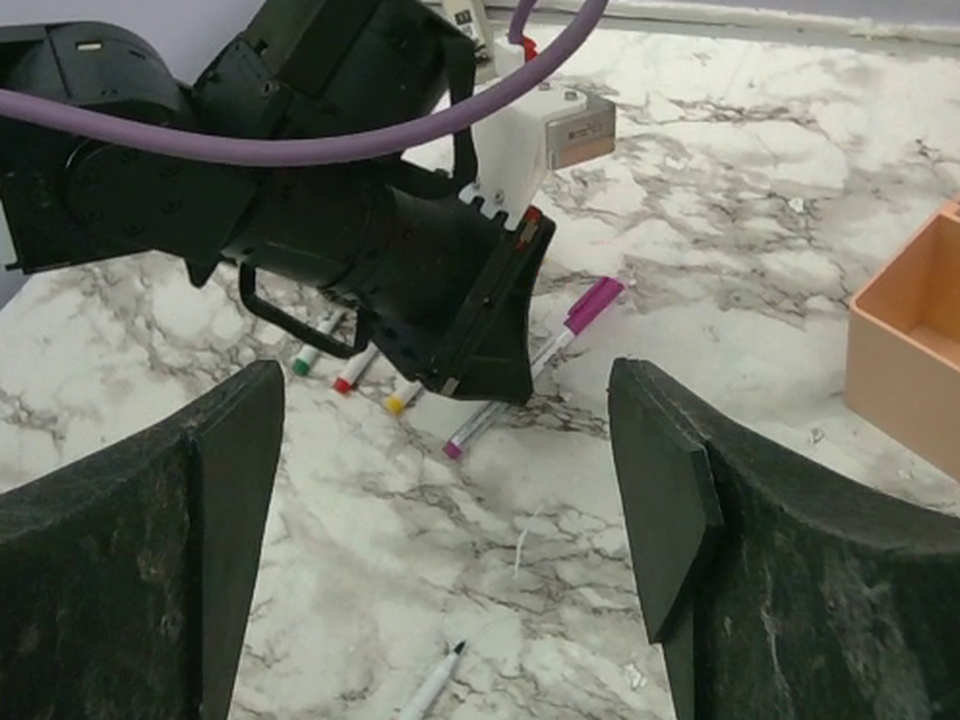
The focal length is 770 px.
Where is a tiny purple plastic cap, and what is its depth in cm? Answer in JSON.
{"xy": [604, 291], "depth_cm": 45.4}
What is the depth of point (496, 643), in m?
0.366
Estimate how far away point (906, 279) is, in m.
0.341
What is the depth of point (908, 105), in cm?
47.9
